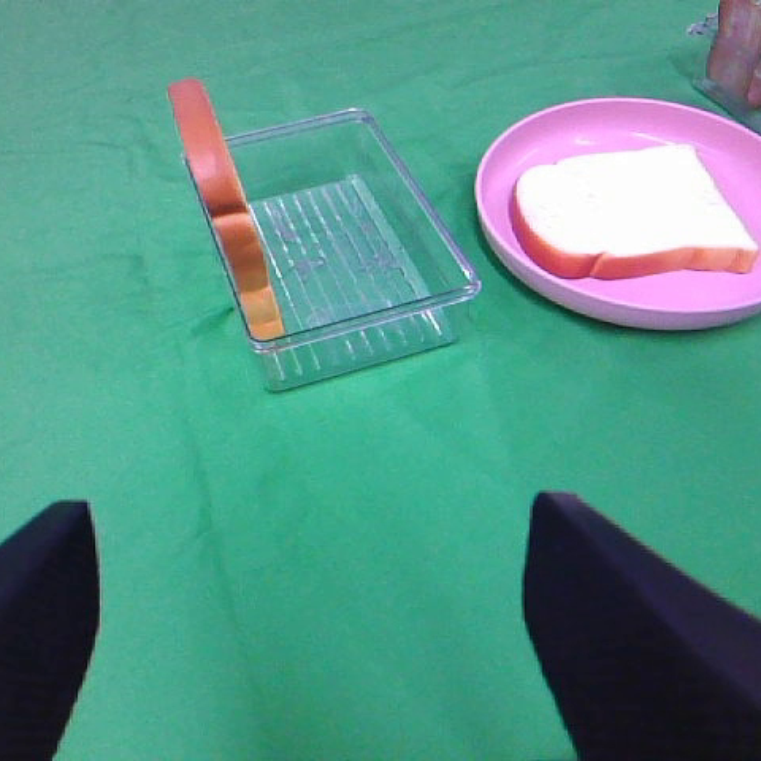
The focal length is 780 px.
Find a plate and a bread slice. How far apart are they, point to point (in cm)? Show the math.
Plate: pixel (760, 181), depth ~ 52.2 cm
Bread slice: pixel (612, 214), depth ~ 49.7 cm
Offset across the image ~ 11.0 cm
Depth offset = 52.2 - 49.7 = 2.5 cm
Straight-line distance = sqrt(offset across the image**2 + depth offset**2) = sqrt(11.0**2 + 2.5**2) = 11.3 cm
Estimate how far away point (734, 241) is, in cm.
47.7
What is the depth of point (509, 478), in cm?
40.4
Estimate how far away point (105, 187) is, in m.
0.579
